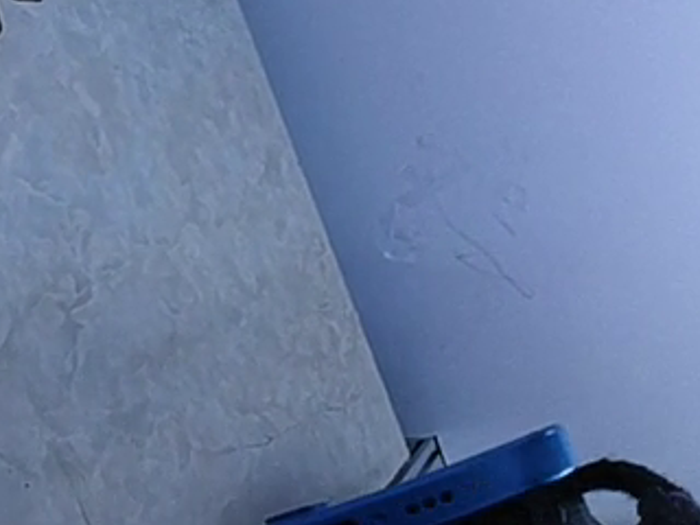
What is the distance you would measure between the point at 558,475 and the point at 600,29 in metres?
0.698

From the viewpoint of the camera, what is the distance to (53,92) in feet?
1.335

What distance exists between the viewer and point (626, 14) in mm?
700

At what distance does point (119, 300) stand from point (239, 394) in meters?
0.118

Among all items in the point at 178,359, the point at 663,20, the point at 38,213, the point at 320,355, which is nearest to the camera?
the point at 38,213

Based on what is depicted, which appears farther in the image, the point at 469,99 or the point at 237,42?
the point at 469,99

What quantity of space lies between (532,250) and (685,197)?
0.529 feet

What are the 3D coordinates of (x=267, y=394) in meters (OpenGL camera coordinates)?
(-0.054, -0.090, -0.517)

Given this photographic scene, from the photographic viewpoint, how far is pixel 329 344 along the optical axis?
641 mm

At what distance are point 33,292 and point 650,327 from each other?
0.587 metres

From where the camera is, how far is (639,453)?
2.425 ft

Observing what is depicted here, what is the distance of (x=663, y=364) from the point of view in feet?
2.374

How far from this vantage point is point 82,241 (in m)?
0.390

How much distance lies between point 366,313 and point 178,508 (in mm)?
446

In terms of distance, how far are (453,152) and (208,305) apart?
0.368 metres

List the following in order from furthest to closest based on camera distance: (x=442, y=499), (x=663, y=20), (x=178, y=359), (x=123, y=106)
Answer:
1. (x=663, y=20)
2. (x=123, y=106)
3. (x=178, y=359)
4. (x=442, y=499)

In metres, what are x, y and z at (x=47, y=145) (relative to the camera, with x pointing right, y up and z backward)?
(-0.162, 0.060, -0.388)

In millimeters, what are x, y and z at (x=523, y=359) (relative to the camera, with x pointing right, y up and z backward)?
(175, -100, -767)

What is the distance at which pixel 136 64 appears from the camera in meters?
0.507

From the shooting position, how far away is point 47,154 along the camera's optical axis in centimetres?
38.5

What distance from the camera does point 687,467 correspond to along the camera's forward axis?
72.4cm

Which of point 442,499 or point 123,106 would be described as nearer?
point 442,499
